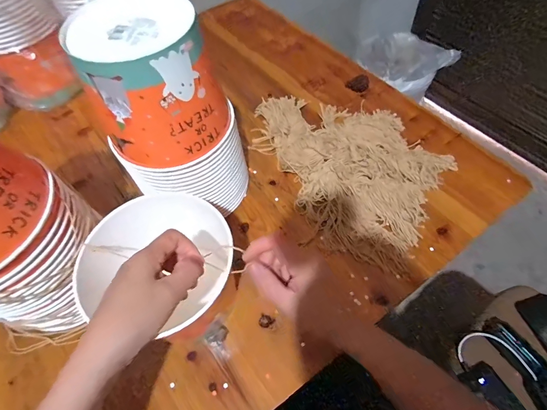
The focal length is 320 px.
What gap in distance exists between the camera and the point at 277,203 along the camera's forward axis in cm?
51.7

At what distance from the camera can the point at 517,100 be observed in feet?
3.81

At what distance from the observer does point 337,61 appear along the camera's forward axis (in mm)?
704

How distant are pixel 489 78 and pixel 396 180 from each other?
1079 mm

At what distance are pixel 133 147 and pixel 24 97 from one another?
1.434 ft

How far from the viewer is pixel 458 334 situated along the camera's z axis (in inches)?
25.96

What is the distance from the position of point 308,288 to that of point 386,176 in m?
0.22

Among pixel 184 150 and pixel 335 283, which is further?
pixel 335 283

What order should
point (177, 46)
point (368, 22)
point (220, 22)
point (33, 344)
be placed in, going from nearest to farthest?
point (177, 46) → point (33, 344) → point (220, 22) → point (368, 22)

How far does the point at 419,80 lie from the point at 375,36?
0.780ft

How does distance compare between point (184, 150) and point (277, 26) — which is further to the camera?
point (277, 26)

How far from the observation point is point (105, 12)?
33.3 cm

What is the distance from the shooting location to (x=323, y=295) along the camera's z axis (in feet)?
1.43

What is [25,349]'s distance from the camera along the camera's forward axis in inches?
16.32

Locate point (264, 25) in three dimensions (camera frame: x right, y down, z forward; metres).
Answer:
(-0.022, -0.458, 0.808)

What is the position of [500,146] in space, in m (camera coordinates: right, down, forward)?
(1.025, -0.264, 1.416)

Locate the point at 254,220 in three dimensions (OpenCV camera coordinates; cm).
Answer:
(-3.0, 2.4, 50.4)

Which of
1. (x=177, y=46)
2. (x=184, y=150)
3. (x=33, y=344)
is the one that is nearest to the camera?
(x=177, y=46)

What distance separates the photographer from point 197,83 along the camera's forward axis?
33.4 centimetres

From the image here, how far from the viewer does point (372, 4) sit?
113.3 centimetres

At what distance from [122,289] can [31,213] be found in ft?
0.44

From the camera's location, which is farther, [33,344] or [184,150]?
[33,344]

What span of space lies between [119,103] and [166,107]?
0.04 meters
